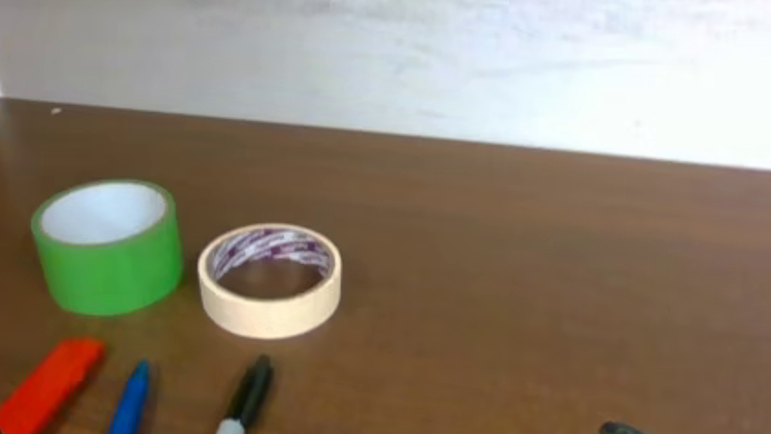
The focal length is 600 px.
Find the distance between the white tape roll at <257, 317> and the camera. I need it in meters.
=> 0.342m
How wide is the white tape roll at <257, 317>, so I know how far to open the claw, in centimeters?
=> 8.4cm
